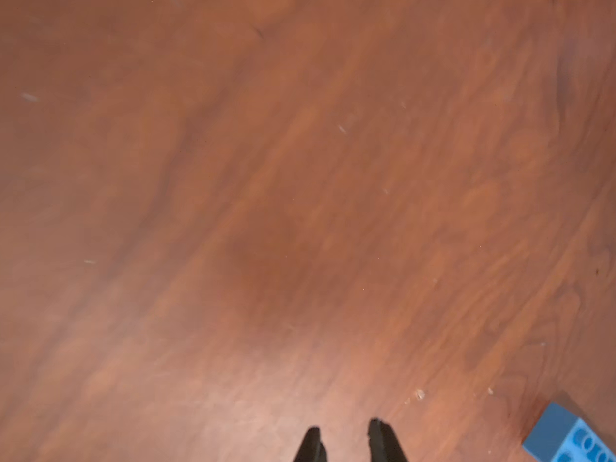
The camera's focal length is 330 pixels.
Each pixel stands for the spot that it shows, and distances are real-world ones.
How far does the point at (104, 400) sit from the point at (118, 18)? Just about 5.2 in.
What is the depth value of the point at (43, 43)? It's roughly 5.0 in from the lens.
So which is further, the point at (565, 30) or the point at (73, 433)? The point at (565, 30) is further.
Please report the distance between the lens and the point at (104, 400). Roughly 5.4 in.
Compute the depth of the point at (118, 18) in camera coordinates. 5.1 in or so.
